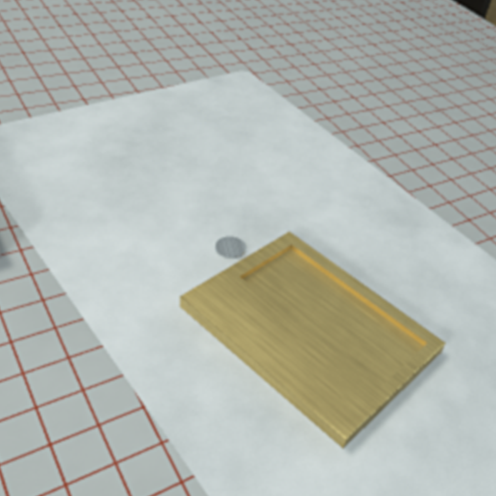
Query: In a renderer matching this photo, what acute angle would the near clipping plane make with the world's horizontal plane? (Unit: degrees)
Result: 48 degrees.
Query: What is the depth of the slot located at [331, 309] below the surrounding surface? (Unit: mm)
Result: 4 mm.
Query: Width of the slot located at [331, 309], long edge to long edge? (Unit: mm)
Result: 49 mm.
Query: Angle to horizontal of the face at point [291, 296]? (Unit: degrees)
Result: 0 degrees.
